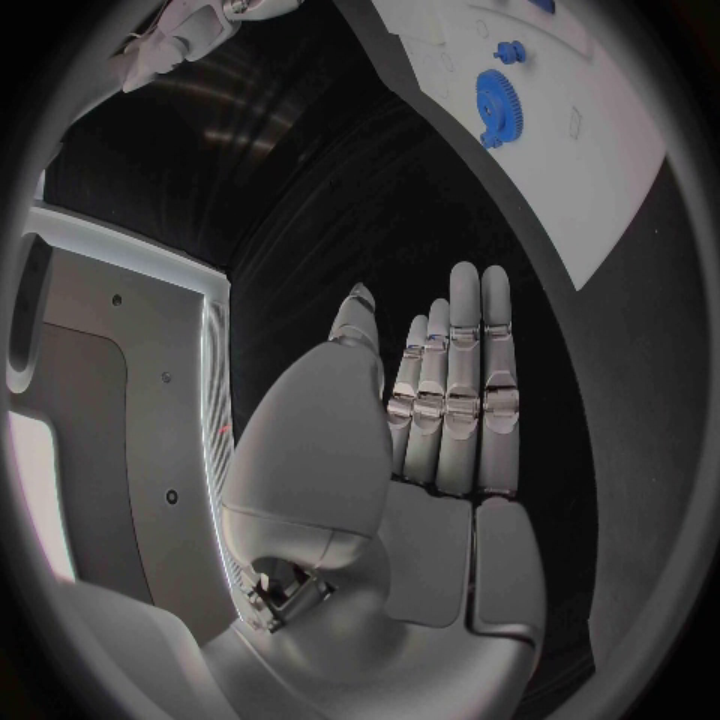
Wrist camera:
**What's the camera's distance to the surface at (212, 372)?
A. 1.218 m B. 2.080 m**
A

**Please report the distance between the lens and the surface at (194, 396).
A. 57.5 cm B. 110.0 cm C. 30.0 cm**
B

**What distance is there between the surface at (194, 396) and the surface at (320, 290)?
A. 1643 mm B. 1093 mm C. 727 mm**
B

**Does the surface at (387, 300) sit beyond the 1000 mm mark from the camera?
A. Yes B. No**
B

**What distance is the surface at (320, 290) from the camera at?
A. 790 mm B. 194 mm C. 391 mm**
A

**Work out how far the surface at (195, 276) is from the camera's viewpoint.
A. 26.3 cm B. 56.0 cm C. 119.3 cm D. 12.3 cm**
C

